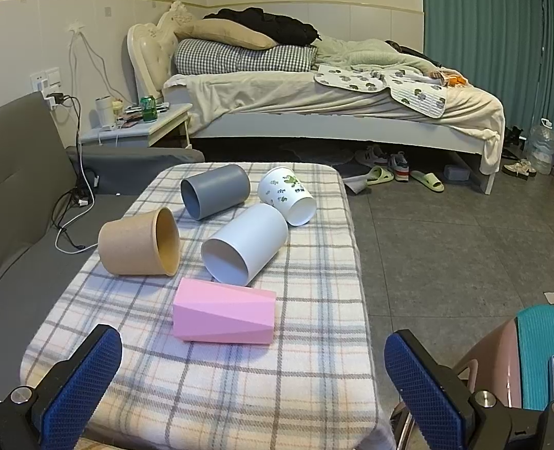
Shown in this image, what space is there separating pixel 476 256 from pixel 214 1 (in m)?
3.013

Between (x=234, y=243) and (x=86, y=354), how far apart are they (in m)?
0.268

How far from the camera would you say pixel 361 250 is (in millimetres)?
1257

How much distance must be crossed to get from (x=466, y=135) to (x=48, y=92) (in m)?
2.028

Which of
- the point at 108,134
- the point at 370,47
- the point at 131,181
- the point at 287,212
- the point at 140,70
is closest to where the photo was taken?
the point at 287,212

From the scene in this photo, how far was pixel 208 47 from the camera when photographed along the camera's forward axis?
1.684 m

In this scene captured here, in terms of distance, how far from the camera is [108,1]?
118.4 centimetres

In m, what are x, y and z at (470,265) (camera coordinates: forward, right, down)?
(1.151, 0.821, 0.162)

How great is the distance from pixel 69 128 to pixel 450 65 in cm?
326.8

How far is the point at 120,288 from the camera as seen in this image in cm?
37.6

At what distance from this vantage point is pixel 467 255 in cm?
120.4

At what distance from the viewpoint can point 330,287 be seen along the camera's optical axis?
1.242ft

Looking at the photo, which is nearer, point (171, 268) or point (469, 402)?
point (469, 402)

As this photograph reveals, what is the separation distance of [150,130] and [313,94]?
84.9cm

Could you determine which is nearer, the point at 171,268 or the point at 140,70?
the point at 171,268

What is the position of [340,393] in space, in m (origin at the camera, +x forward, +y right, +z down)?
(0.258, 0.060, 0.154)

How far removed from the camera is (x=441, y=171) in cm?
184.6

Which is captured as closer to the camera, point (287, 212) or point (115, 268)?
point (115, 268)

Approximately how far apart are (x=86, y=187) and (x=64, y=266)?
1.351 ft

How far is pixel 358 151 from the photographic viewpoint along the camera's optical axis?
6.415ft

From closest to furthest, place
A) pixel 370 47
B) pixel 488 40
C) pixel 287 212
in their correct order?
pixel 287 212 < pixel 370 47 < pixel 488 40

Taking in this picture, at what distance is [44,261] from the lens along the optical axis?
2.371 ft

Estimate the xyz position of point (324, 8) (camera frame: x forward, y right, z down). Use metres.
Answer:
(2.456, 0.479, -2.034)
